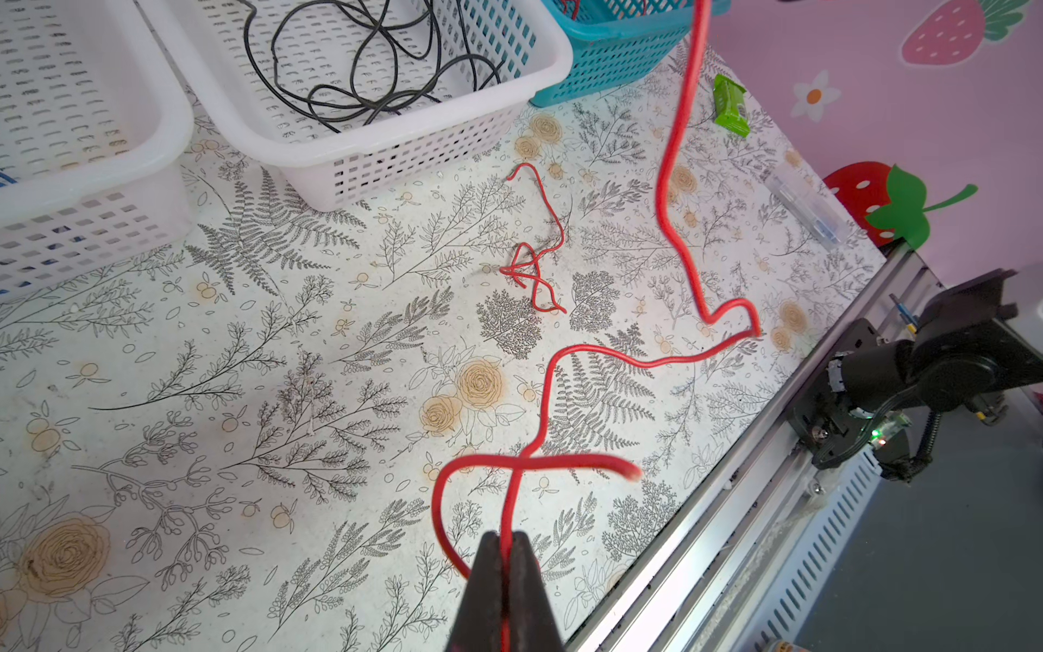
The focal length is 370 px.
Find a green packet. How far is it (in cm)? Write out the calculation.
Pixel: (732, 107)
Edges: (729, 78), (732, 131)
Size in pixels = sqrt((732 - 729)^2 + (131 - 78)^2) = 53 px
Actual size: about 7.6 cm
Depth = focal length * actual size / size in pixels = 370 * 7.6 / 53 = 53.1 cm
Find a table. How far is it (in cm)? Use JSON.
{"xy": [283, 395], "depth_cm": 25.9}
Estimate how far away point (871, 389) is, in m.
0.361
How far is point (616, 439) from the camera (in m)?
0.316
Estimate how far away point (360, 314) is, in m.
0.289
